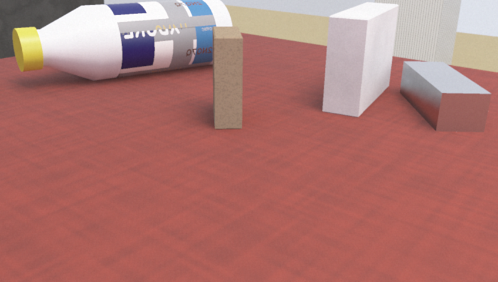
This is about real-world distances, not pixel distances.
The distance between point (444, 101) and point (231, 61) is 4.9 inches.
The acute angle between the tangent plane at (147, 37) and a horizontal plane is 78°.
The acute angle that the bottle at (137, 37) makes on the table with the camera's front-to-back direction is 55°.
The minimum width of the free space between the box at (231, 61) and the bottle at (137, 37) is 3.4 inches.
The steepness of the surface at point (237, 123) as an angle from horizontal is 90°.
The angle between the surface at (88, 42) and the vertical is 13°.
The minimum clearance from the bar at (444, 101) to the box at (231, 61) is 4.5 inches.
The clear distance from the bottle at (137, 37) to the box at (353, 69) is 4.1 inches.
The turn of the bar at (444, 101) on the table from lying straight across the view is 89°.
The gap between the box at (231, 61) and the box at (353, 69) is 2.1 inches.
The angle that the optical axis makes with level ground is 22°.
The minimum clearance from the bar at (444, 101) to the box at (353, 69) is 0.4 inches.
